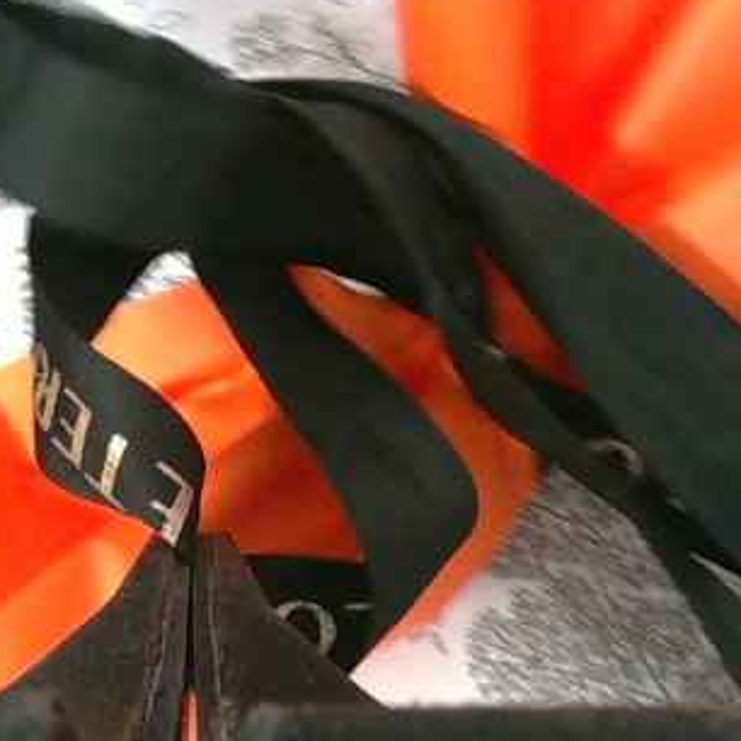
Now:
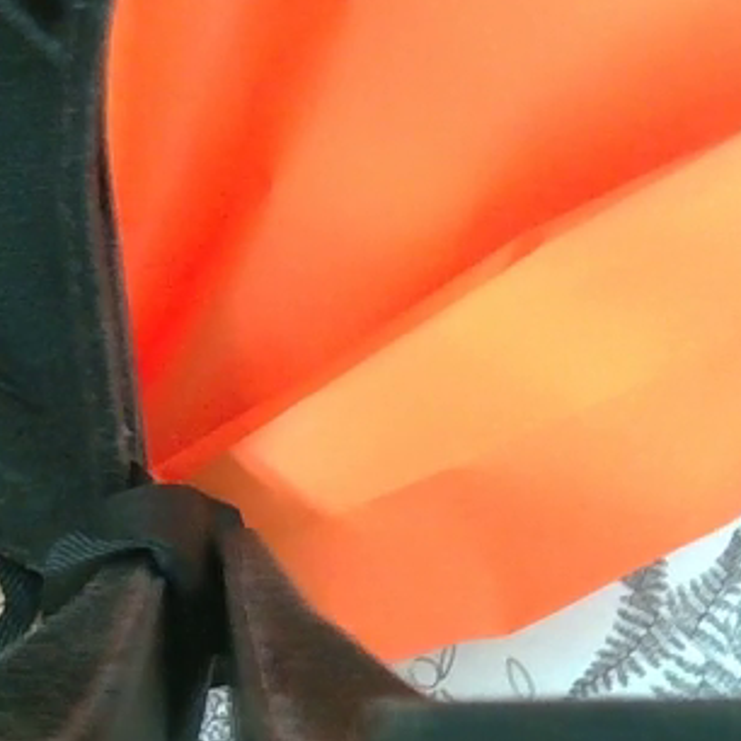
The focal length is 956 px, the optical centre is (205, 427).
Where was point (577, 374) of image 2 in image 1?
out of view
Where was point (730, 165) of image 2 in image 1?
out of view
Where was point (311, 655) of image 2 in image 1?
on the gripper
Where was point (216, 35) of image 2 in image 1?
out of view
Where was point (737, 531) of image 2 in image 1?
out of view
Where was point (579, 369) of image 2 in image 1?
out of view
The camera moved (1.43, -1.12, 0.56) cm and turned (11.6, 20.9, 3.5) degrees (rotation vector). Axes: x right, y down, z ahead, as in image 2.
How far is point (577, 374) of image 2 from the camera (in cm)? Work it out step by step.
Same point in image 1: out of view, so can't triangulate
Estimated depth ≈ 15.7 cm
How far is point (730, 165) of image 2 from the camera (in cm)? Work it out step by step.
Same point in image 1: out of view, so can't triangulate
Estimated depth ≈ 15.6 cm
